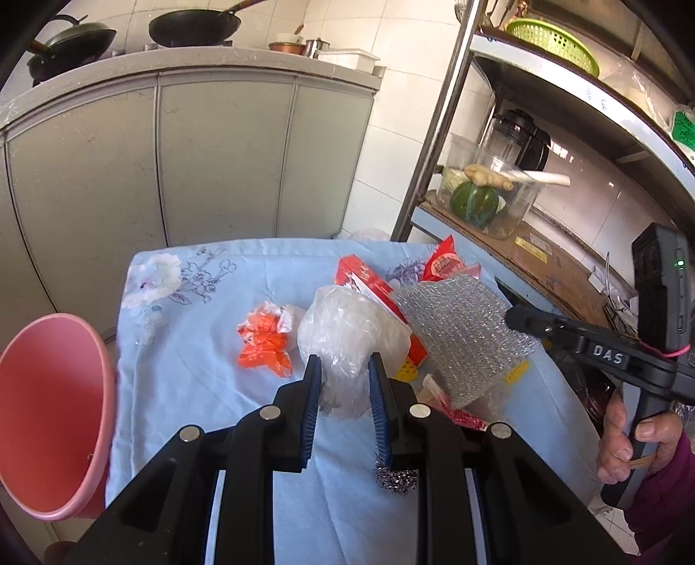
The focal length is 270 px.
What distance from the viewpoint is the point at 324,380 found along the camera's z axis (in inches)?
4.41

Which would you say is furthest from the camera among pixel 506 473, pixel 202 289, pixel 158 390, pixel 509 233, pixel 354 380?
pixel 509 233

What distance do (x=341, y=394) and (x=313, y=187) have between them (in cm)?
93.1

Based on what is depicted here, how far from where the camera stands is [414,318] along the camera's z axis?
0.221 m

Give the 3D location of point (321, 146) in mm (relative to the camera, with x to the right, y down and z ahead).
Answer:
(-81, -511, 818)

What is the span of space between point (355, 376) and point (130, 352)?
0.208m

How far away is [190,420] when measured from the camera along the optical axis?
0.541ft

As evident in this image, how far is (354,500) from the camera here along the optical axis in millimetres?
152

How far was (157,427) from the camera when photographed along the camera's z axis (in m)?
0.149

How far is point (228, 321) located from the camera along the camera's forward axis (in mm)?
242

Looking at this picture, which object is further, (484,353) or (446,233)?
(446,233)

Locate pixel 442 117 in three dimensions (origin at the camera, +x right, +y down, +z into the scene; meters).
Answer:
(0.178, -0.325, 0.390)

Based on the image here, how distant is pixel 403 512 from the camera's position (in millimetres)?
148

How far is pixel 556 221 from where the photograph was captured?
588 millimetres

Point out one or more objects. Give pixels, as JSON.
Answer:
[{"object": "crinkled clear plastic bag", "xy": [348, 335]}]

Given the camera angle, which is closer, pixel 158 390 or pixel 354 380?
pixel 354 380

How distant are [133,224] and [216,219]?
25.8 cm

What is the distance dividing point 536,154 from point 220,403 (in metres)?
0.740
